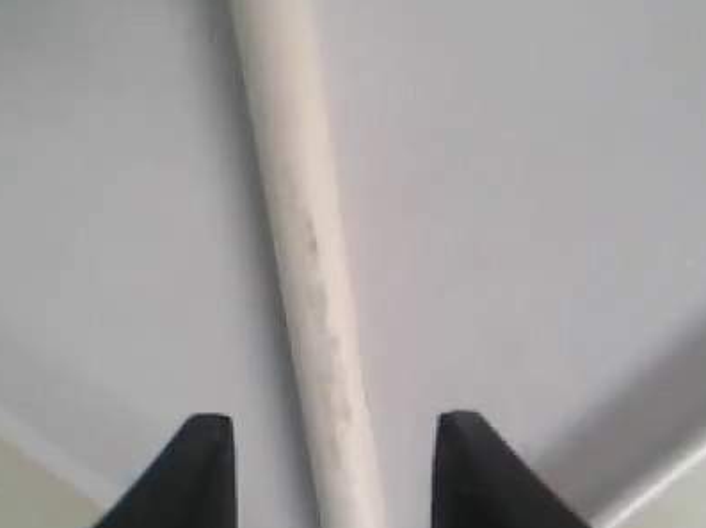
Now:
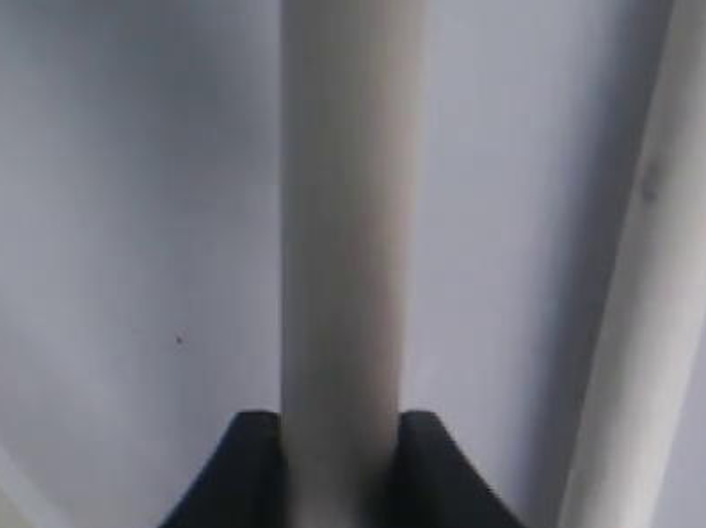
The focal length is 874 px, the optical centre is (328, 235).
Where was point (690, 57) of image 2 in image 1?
out of view
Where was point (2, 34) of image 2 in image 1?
out of view
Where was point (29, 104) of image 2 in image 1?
out of view
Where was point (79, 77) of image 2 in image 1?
out of view
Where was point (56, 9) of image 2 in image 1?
out of view
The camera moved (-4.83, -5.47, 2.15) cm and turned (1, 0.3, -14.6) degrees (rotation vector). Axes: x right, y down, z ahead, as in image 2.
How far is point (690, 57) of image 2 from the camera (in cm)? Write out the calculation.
In image 1: out of view, so can't triangulate
Estimated depth ~ 12.7 cm
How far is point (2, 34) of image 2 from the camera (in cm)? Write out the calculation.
In image 1: out of view, so can't triangulate
Estimated depth ~ 14.2 cm
